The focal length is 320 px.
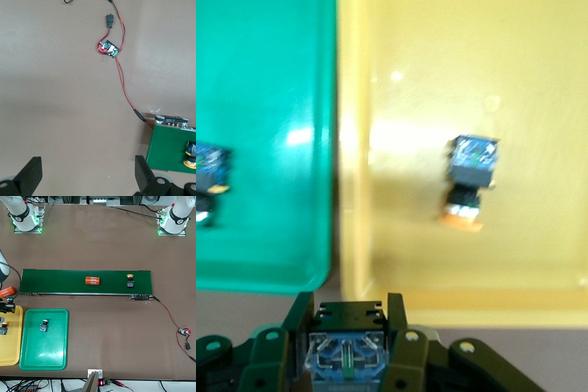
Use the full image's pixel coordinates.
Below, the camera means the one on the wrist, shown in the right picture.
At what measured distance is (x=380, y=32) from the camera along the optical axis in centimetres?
27.8

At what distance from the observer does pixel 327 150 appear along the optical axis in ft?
0.87

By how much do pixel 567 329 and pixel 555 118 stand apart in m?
0.20

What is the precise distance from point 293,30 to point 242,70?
58 millimetres

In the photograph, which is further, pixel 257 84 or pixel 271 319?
pixel 271 319

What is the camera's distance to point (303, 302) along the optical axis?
143mm

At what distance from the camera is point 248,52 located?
0.28 meters

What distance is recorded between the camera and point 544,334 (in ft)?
1.04

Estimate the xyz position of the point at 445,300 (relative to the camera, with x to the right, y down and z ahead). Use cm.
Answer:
(4.9, 9.7, 29.4)

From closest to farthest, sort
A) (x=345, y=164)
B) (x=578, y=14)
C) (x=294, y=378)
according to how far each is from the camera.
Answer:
(x=294, y=378), (x=345, y=164), (x=578, y=14)

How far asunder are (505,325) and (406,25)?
0.28m

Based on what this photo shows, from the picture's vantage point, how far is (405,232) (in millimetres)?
298

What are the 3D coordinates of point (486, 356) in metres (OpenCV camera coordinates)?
(0.031, 0.053, 0.105)

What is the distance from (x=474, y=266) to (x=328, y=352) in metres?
0.21

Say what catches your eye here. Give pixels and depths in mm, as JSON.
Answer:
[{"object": "yellow tray", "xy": [534, 270], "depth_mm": 308}]

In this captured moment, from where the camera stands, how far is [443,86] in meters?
0.28

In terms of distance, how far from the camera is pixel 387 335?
0.13m

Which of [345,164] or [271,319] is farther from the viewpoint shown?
[271,319]
